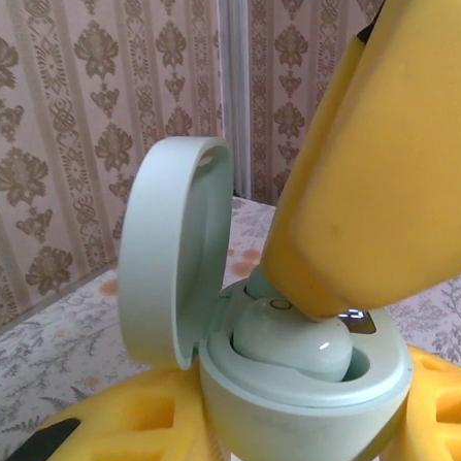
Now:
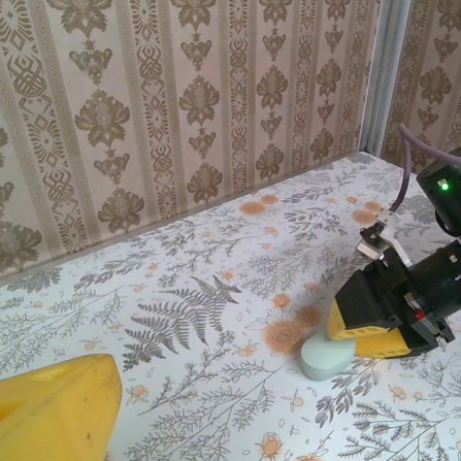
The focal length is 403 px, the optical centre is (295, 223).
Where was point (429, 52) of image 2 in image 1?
[276, 89]
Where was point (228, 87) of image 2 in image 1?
[57, 154]
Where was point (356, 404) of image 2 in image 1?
out of view
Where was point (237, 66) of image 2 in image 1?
[65, 130]
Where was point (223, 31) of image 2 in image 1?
[36, 93]
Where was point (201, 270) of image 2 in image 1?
[55, 384]
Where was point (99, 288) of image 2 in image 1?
out of view
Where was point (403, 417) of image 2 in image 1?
out of view
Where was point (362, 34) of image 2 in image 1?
[206, 79]
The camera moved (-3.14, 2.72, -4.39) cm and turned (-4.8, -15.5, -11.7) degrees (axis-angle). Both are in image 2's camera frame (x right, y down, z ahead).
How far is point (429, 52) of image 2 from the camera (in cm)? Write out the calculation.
In image 1: (276, 89)
Lens distortion: small
Corrected for the turn = (276, 89) rotated by (4.8, 15.5, 11.7) degrees = (421, 55)
Shift in x = 421 - 429 = -8 px, too small to triangulate
Depth by eye: about 76.4 cm
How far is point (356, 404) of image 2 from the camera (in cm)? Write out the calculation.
In image 1: out of view, so can't triangulate
Depth by eye: about 37.7 cm
